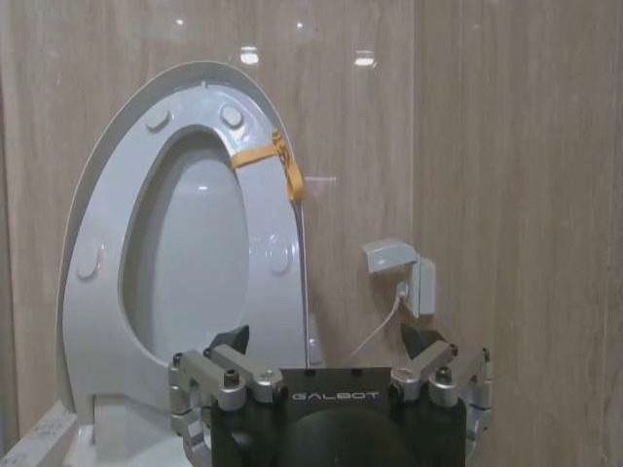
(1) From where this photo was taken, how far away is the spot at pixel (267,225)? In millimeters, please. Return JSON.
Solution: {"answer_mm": 488}
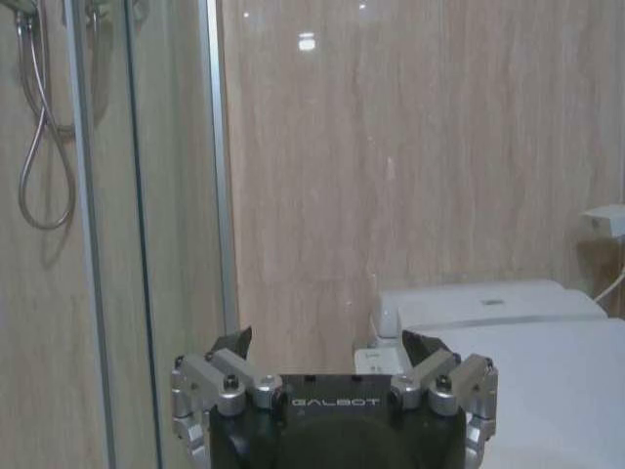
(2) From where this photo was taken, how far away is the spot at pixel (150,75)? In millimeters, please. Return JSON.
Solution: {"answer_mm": 515}
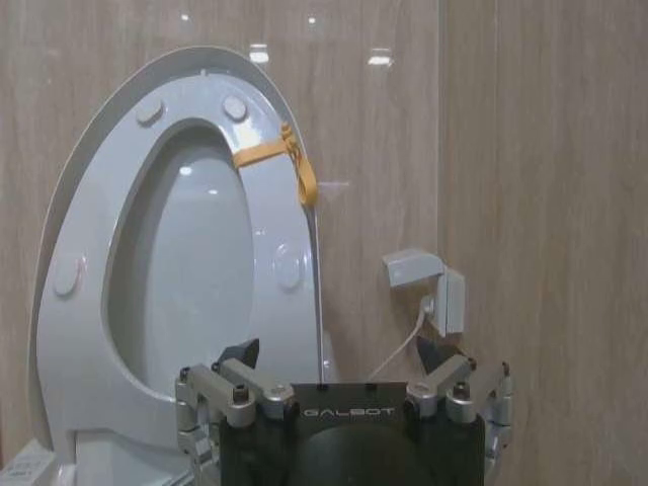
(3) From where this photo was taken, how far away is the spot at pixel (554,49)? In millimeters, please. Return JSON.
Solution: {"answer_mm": 398}
